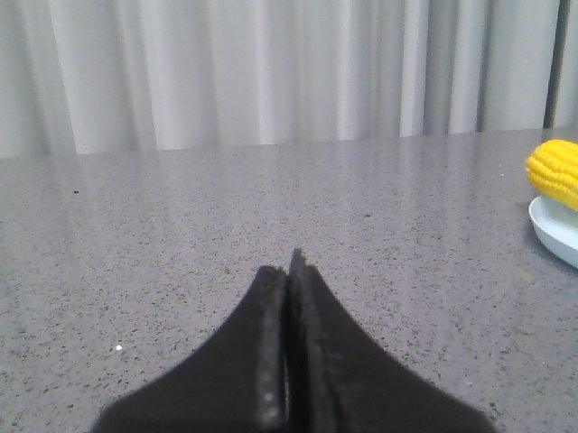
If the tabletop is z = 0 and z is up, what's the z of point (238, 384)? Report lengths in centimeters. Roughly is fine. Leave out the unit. 12
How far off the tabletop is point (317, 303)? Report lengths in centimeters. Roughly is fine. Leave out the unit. 11
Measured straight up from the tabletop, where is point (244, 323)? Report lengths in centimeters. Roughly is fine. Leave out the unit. 11
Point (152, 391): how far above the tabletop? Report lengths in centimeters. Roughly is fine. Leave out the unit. 12
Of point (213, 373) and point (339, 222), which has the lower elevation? point (339, 222)
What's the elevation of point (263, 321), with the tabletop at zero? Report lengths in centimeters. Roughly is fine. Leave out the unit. 11
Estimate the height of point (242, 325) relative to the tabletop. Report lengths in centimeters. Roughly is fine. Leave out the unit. 11
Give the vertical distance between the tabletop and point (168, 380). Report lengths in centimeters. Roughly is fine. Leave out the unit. 12
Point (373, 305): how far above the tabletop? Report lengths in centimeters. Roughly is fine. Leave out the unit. 0
